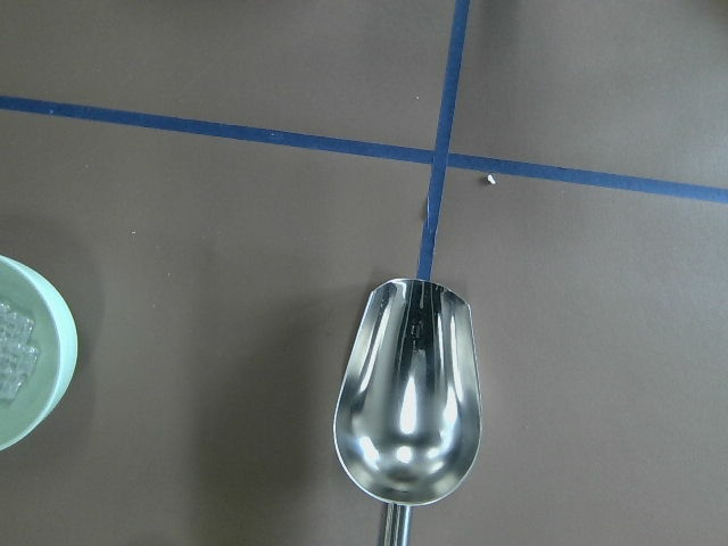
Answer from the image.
quick q: the spot at pixel [64, 433] under 20 centimetres from the cam? Return a boolean. Answer: False
Is the spot at pixel [165, 283] less than 80 centimetres from the camera? Return a boolean. Answer: True
Along the viewing direction, how far away is the spot at pixel [440, 337]? Don't use digits. Answer: Thirty-six centimetres
Tell me the distance from the viewpoint to the spot at pixel [213, 386]. Don't use digits. Answer: Thirty-eight centimetres
Judging from the image, how far is the spot at pixel [232, 175] from the spot at pixel [213, 386]? Don't use digits. Answer: Fifteen centimetres
